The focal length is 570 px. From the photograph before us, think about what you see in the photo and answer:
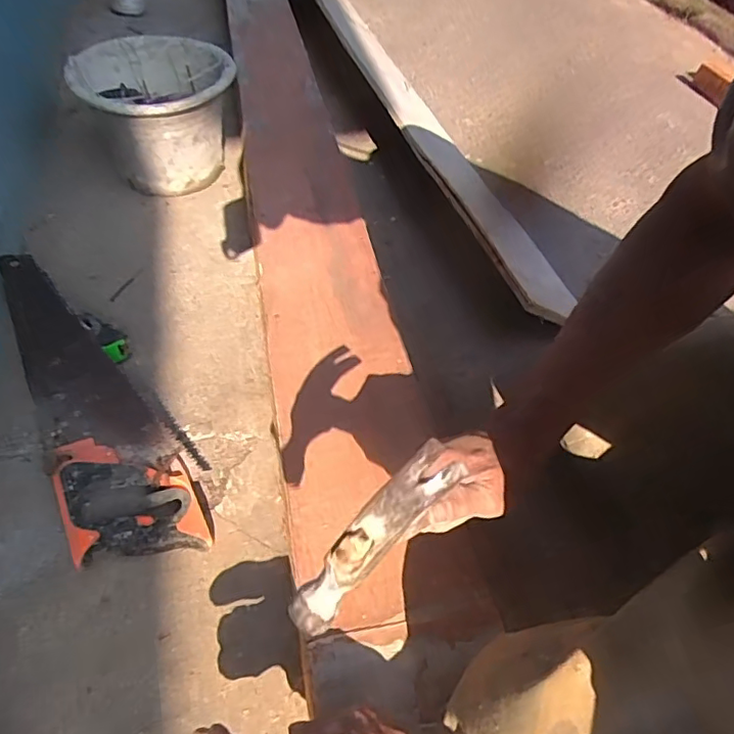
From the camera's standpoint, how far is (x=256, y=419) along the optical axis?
64.1cm

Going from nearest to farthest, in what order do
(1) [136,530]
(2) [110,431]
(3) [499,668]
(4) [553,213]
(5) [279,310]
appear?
(3) [499,668] < (1) [136,530] < (2) [110,431] < (5) [279,310] < (4) [553,213]

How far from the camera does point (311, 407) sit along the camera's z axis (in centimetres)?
58.8

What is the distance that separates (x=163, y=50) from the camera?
911 mm

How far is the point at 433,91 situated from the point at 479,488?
1120 millimetres

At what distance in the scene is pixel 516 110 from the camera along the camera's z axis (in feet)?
4.048

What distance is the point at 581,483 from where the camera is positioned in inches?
21.37

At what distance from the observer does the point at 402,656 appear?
0.432 m

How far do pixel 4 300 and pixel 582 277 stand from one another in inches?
30.14

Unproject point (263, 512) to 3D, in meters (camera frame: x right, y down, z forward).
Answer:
(-0.103, 0.144, 0.569)

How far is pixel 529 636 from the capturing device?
357 millimetres

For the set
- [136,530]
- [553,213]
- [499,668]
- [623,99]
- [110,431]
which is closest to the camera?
[499,668]

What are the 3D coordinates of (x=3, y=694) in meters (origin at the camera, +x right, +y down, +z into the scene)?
(-0.276, 0.249, 0.437)

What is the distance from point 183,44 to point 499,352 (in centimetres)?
71.3

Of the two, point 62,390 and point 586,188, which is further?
point 586,188

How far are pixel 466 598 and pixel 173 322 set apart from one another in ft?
1.615

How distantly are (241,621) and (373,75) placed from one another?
971 mm

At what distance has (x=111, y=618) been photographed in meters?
0.483

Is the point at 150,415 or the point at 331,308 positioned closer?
the point at 150,415

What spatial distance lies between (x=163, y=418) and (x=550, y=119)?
1029 mm

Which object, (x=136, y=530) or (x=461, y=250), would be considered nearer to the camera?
(x=136, y=530)

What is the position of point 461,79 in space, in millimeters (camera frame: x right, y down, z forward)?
(218, -664, 1326)

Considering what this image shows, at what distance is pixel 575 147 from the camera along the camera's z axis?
3.733 feet
